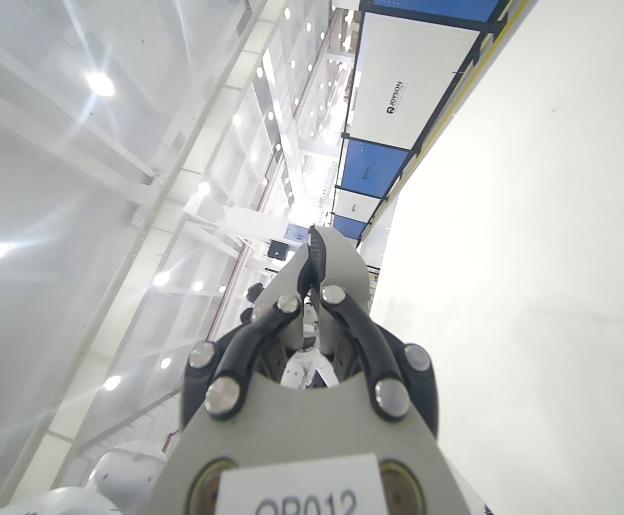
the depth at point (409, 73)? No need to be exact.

approximately 2.1 meters

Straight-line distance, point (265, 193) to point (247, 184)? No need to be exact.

approximately 0.8 meters

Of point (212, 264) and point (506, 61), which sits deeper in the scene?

point (212, 264)

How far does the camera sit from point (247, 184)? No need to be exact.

approximately 7.7 meters

